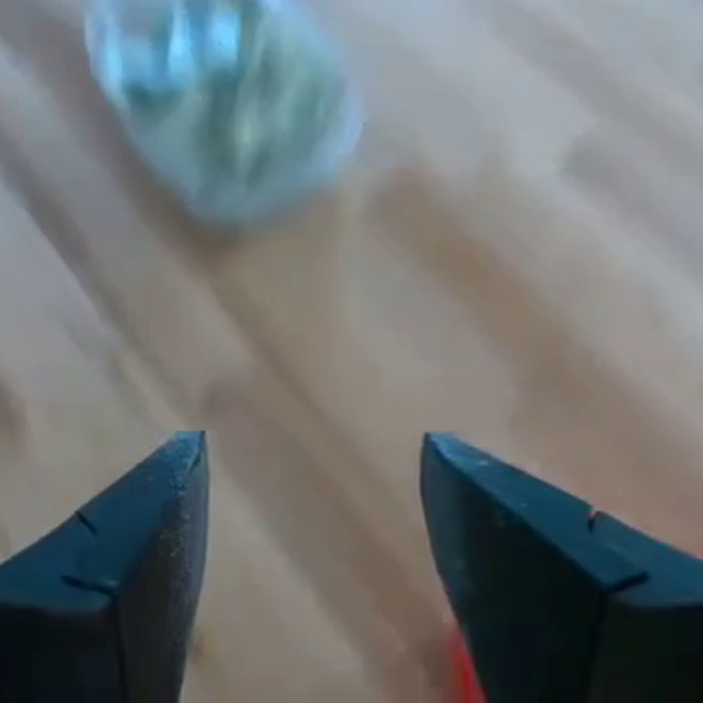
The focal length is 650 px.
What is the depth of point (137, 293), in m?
0.294
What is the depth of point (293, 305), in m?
0.288
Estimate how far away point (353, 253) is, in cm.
29.3
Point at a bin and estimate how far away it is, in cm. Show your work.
Pixel: (221, 83)
Edge pixels: (124, 131), (316, 29)
Apparent span = √((316 - 124)² + (131 - 29)²) = 217 px
Actual span ≈ 10.2 cm
Depth = focal length · actual span / apparent span = 650 · 10.2 / 217 = 30.6 cm
